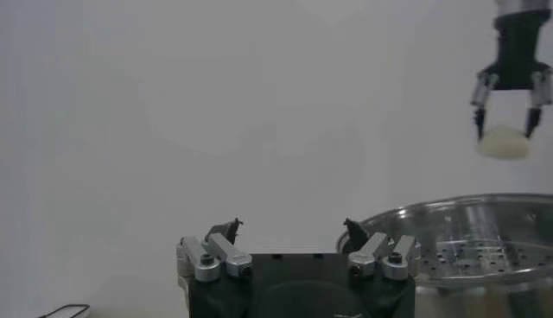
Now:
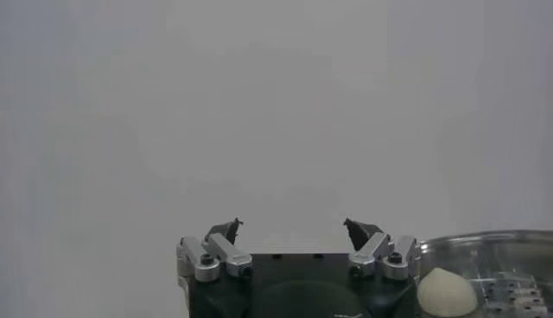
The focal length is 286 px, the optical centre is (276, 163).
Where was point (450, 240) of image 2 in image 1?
[427, 205]
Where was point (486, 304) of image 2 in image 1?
[456, 262]
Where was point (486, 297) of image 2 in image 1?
[456, 256]
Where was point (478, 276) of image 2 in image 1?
[450, 239]
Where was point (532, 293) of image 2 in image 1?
[498, 250]
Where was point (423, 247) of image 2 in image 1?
[401, 213]
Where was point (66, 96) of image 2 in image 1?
[39, 62]
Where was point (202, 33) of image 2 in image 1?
out of view
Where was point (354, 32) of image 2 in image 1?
out of view
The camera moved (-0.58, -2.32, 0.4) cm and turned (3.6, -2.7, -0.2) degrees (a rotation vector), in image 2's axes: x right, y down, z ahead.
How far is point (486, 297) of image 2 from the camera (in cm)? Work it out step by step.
Same point in image 1: (456, 256)
Lens distortion: small
Without the rotation = (456, 256) rotated by (-3.6, 2.7, 0.2) degrees = (480, 280)
Shift in y = 280 − 297 = -17 px
Pixels from centre = 280 − 163 = 117 px
Depth = (focal length × move down − pixels from centre × move ahead) ÷ shift = (286 × (-2.32) − 117 × 0.4) ÷ (-17) = (-663.52 − 46.8) ÷ (-17) = -710.32 ÷ (-17) = 41.8 cm
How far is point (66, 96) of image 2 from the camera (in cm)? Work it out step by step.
Same point in image 1: (39, 62)
Lens distortion: small
Without the rotation = (39, 62) rotated by (-3.6, 2.7, 0.2) degrees = (65, 84)
Shift in y = 84 − 96 = -12 px
Pixels from centre = 84 − 163 = -79 px
Depth = (focal length × move down − pixels from centre × move ahead) ÷ shift = (286 × (-2.32) − (-79) × 0.4) ÷ (-12) = (-663.52 − (-31.6)) ÷ (-12) = -631.92 ÷ (-12) = 52.7 cm
